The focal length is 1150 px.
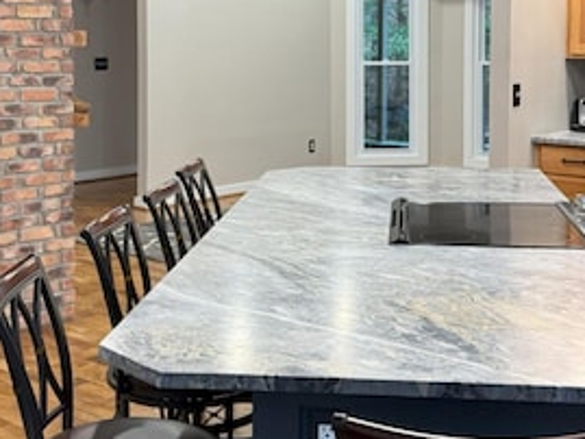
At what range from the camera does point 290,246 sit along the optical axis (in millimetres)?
3071

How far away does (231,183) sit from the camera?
32.2ft

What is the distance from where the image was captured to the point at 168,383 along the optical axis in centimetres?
195

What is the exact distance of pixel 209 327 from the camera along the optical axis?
7.37ft

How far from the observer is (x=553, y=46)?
623 centimetres

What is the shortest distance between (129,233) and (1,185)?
104 inches

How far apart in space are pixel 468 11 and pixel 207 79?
8.72 ft

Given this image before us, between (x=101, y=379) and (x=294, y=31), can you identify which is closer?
(x=101, y=379)

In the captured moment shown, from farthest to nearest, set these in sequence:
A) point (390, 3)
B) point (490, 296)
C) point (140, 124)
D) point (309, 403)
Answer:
1. point (390, 3)
2. point (140, 124)
3. point (490, 296)
4. point (309, 403)

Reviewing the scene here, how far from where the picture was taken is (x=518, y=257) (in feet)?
9.57

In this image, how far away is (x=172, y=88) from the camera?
30.0ft

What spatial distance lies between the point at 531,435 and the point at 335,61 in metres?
8.78

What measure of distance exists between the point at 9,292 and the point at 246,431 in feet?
7.12

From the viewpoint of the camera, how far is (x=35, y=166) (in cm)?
568

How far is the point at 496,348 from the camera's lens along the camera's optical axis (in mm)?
2081

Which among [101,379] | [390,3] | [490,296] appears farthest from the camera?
[390,3]

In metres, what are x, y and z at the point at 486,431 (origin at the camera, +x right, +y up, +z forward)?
(0.34, -0.38, 2.05)

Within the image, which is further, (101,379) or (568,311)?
(101,379)

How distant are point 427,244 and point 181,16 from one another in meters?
6.43

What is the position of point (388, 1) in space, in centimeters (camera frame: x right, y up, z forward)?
(89, 204, 1070)

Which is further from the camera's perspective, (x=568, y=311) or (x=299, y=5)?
(x=299, y=5)

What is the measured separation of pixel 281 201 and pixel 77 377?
164 centimetres

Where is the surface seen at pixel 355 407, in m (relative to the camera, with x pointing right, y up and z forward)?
(0.11, -0.34, 2.06)
